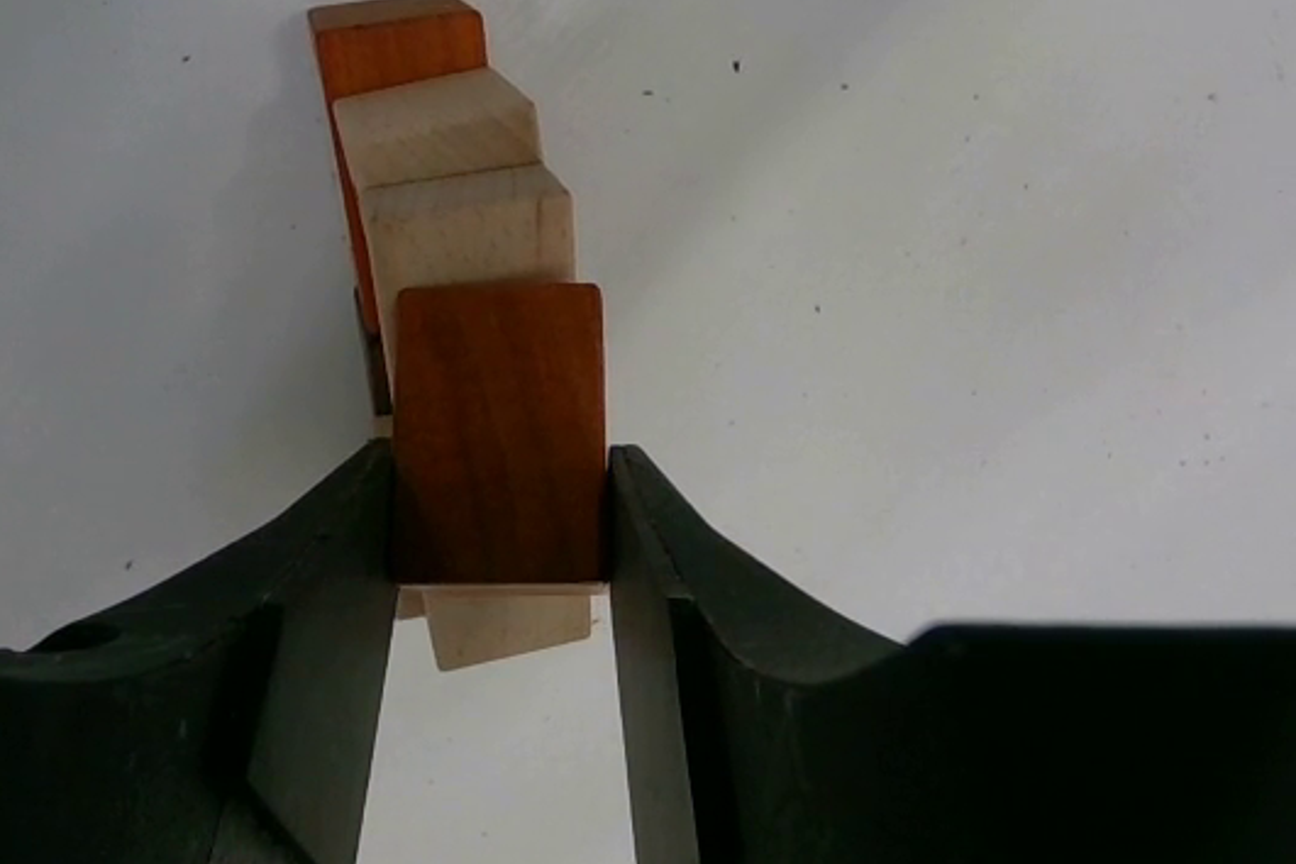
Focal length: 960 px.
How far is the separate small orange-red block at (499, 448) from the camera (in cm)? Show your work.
Physical size ≈ 4.1 cm
Opposite edges: (499, 284), (499, 582)
Apparent size = 582 - 284 = 298 px
Depth = focal length × physical size / apparent size = 960 × 4.1 / 298 = 13.2 cm
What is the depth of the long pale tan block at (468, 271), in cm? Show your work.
Physical size ≈ 2.9 cm
Opposite edges: (376, 287), (573, 254)
Apparent size = √((573 - 376)² + (287 - 254)²) = 200 px
Depth = focal length × physical size / apparent size = 960 × 2.9 / 200 = 13.9 cm
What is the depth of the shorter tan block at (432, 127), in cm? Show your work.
Physical size ≈ 3.1 cm
Opposite edges: (341, 141), (536, 112)
Apparent size = √((536 - 341)² + (141 - 112)²) = 197 px
Depth = focal length × physical size / apparent size = 960 × 3.1 / 197 = 15.1 cm
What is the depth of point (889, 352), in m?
0.266
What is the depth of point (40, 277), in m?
0.197
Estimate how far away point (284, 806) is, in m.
0.081
